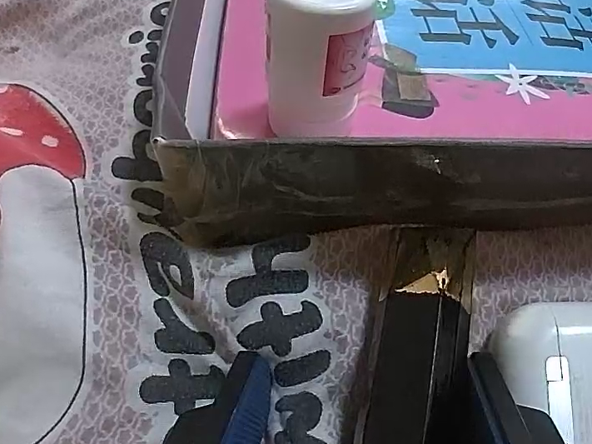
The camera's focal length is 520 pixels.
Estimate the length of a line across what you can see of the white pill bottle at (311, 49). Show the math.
Real size ~ 2.5 cm
Edge pixels: (266, 49), (369, 49)
Size in the image = 369 - 266 = 103 px
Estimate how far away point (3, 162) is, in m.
0.121
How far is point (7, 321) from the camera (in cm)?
10.2
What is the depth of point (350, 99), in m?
0.135
